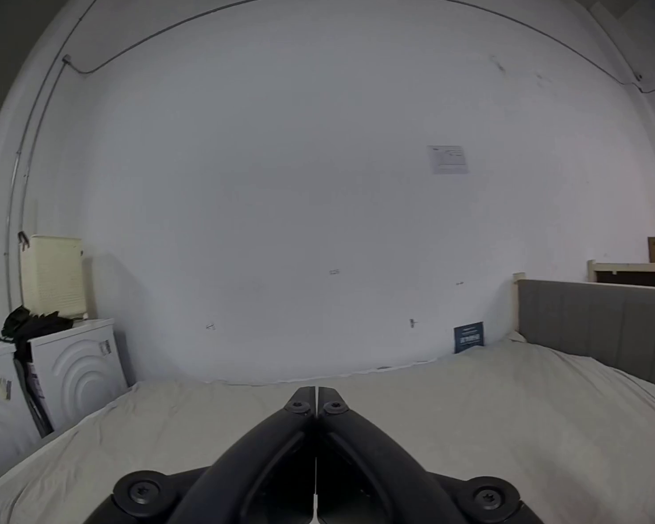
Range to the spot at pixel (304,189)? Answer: 115.2 centimetres
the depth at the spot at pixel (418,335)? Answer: 112.4 centimetres
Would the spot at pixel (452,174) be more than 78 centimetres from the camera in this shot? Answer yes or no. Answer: yes
